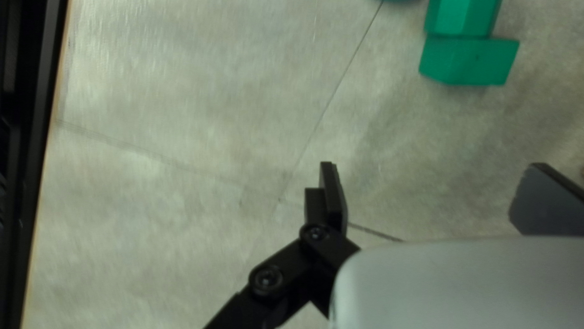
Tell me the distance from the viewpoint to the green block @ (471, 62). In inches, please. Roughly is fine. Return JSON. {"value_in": 8}
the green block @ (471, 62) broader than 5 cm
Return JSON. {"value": false}
